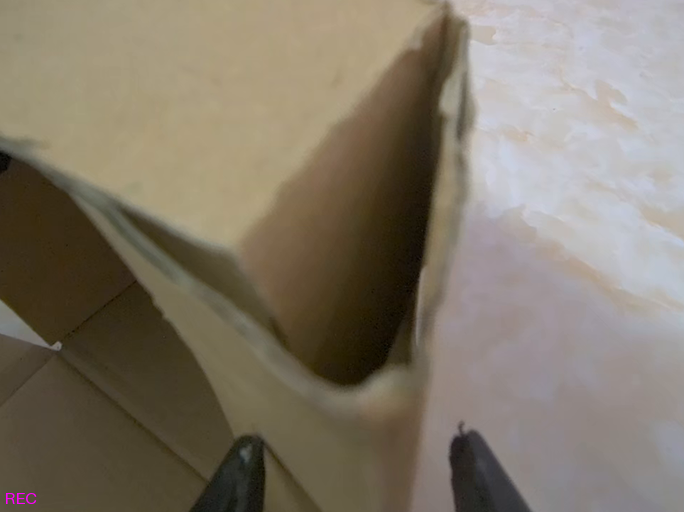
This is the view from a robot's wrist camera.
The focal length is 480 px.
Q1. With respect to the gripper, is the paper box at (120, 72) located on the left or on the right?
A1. Left.

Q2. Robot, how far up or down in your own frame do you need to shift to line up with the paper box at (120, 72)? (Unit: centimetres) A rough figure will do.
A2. 7 cm up.

